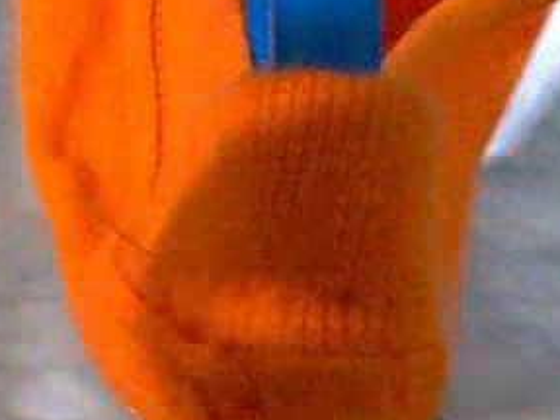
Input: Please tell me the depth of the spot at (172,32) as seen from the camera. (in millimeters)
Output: 85 mm.
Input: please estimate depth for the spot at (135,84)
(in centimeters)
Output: 8.9 cm.
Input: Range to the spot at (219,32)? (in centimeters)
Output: 7.9 cm.
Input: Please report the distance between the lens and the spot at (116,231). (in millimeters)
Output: 73 mm.
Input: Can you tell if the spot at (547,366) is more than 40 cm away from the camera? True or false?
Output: True.
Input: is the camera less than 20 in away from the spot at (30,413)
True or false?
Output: False.
